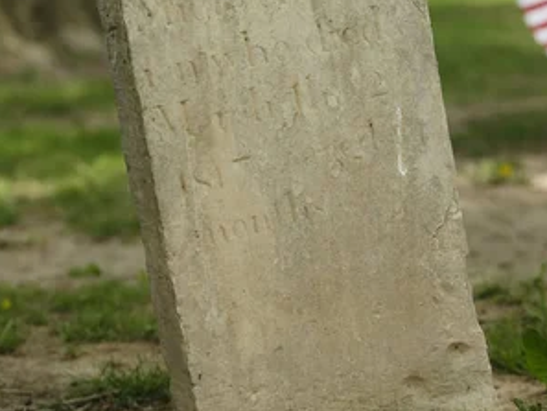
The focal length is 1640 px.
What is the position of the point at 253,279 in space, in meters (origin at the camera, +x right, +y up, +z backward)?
(-0.05, -0.17, -3.87)

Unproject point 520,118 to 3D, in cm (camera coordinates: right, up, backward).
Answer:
(146, 51, -960)

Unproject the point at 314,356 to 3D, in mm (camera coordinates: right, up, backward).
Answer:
(98, -366, -3969)

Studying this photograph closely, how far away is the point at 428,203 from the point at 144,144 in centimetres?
78

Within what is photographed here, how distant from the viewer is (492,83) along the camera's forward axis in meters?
11.1

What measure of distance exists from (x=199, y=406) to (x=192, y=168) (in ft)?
1.81

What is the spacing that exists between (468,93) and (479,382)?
263 inches

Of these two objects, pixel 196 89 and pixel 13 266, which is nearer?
pixel 196 89

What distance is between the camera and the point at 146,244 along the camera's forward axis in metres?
3.83

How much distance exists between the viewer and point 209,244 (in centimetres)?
380

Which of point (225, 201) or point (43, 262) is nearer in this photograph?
point (225, 201)

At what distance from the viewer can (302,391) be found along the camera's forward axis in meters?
3.96

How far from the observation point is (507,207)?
738 centimetres

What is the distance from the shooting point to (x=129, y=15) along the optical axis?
12.2ft

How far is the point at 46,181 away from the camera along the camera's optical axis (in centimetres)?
824

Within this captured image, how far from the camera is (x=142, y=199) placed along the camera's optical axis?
3.81m

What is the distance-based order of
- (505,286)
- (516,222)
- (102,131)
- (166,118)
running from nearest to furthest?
(166,118) < (505,286) < (516,222) < (102,131)

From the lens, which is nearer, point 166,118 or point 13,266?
point 166,118

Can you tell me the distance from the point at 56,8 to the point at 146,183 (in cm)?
844

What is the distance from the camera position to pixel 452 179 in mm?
4101

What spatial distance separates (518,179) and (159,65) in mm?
4435

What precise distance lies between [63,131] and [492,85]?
3.18m

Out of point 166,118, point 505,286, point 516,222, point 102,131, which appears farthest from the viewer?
point 102,131
